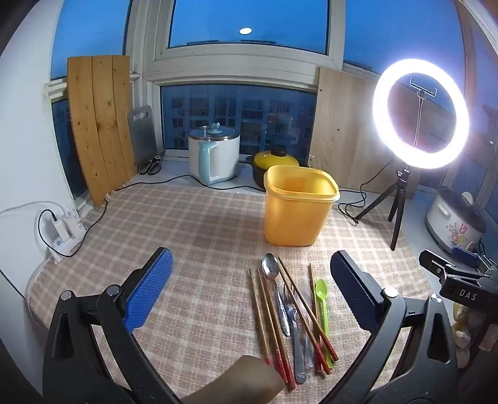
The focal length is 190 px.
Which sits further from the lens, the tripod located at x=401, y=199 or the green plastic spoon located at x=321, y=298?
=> The tripod.
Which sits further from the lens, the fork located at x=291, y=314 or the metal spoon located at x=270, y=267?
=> The metal spoon.
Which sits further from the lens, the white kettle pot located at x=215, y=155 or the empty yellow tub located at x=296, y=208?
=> The white kettle pot.
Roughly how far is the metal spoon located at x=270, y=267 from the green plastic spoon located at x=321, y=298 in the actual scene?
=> roughly 115 millimeters
